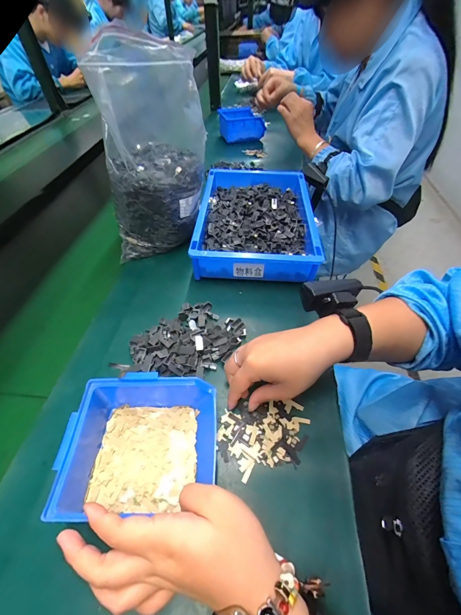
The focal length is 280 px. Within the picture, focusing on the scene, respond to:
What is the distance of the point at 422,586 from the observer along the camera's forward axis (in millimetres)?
244

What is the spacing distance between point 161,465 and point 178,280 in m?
0.299

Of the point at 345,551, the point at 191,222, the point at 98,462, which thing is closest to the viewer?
the point at 345,551

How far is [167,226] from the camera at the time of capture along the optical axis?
0.483 m

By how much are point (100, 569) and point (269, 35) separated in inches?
111.80

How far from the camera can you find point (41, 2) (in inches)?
53.95

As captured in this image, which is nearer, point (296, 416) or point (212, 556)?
point (212, 556)

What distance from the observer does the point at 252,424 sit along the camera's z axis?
0.324 m

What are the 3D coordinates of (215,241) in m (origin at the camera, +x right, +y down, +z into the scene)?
(-0.027, -0.118, 0.490)

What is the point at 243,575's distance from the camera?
0.183 metres

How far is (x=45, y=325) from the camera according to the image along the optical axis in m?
0.441

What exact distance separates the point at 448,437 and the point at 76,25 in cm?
235.0

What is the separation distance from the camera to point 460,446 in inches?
9.13

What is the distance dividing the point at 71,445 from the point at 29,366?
0.198 meters

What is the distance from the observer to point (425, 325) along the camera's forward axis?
0.979 feet

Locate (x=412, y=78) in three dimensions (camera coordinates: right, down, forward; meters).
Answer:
(0.345, -0.435, 0.525)

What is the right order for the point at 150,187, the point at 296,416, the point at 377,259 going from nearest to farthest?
the point at 296,416 < the point at 150,187 < the point at 377,259

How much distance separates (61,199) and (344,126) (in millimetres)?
710

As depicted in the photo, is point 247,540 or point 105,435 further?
point 105,435

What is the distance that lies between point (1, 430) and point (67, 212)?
0.571 m

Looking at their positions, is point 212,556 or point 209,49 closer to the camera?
point 212,556

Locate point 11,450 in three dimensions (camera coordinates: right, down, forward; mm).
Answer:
(-246, 161, 310)

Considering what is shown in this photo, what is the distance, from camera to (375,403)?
1.440 ft
